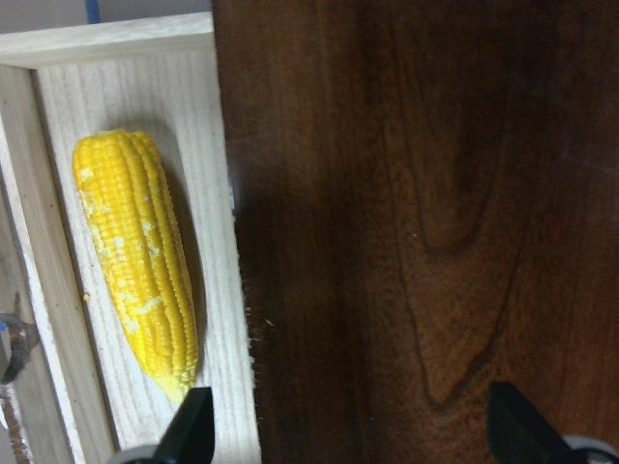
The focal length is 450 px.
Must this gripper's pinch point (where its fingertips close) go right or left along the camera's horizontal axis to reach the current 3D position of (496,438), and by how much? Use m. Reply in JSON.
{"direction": "right", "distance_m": 0.045}

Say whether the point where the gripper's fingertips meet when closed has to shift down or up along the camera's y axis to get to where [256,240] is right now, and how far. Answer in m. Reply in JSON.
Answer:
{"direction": "up", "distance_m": 0.054}

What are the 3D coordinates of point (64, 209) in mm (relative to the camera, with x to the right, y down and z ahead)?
(-166, -16, 300)

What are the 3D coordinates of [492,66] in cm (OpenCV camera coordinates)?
(8.4, -7.8, 20.8)

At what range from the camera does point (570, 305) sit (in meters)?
0.24

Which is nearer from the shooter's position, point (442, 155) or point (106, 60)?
point (442, 155)

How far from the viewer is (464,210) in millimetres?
223

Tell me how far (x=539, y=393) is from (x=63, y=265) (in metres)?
0.30

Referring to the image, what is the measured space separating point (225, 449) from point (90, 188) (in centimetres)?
22.5

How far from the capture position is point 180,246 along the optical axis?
0.28 meters

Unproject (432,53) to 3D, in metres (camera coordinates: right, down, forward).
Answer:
(0.055, -0.082, 0.205)

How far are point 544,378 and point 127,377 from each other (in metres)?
0.28

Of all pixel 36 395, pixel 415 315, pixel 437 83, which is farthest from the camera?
pixel 36 395

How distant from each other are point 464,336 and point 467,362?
0.051 ft

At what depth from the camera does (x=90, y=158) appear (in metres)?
0.25

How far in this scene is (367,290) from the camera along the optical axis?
0.23m

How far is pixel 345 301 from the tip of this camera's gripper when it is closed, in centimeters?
7.2

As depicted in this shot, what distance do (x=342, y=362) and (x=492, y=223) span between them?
0.10 metres

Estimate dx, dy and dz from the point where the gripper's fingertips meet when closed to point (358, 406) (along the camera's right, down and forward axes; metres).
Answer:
(0.013, 0.036, 0.082)

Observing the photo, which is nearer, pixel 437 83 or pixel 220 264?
pixel 437 83

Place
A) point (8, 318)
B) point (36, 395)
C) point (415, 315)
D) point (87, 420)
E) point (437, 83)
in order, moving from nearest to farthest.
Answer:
point (437, 83)
point (415, 315)
point (8, 318)
point (36, 395)
point (87, 420)

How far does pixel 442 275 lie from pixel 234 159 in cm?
11.9

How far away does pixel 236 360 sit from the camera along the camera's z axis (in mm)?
329

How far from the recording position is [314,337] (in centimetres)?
23.1

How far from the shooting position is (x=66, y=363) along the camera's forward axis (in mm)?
292

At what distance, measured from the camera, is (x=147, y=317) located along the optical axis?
0.886 ft

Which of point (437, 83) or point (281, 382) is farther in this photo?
point (281, 382)
